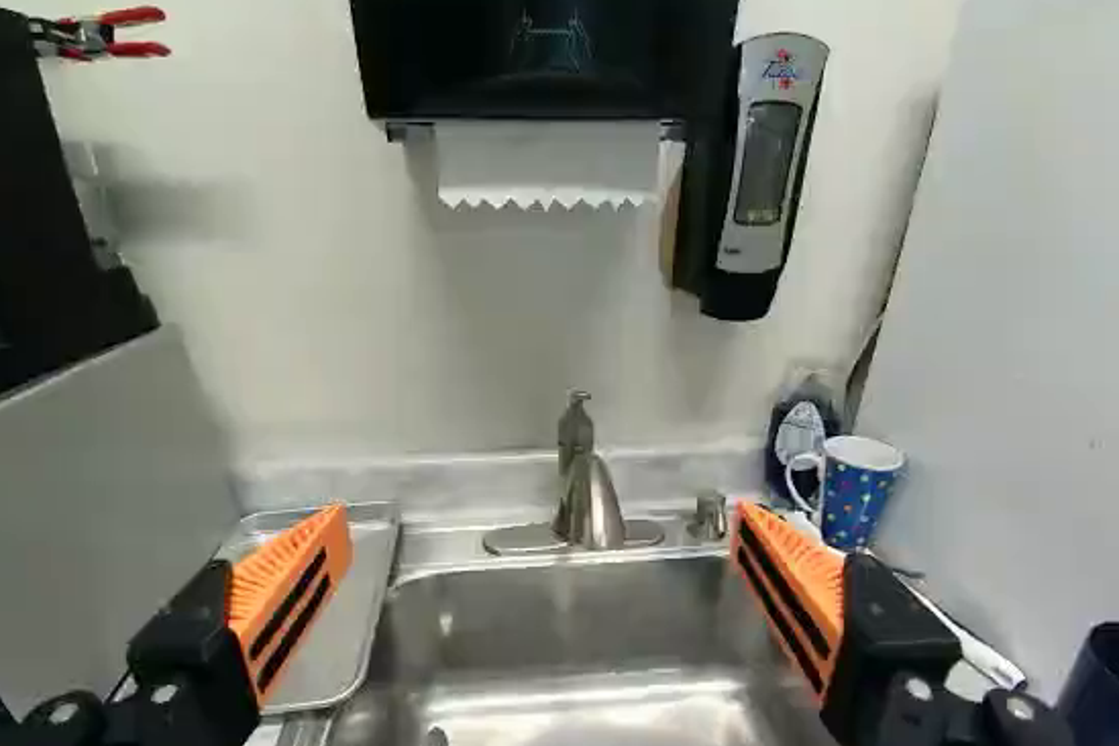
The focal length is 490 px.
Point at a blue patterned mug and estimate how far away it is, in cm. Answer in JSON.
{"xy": [859, 469], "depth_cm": 60.6}
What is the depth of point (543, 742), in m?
0.64
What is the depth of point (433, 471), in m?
0.73
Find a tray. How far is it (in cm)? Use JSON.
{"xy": [325, 673], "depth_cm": 49.3}
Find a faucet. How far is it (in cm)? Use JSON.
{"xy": [588, 516], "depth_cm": 44.6}
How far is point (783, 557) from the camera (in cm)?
14.3
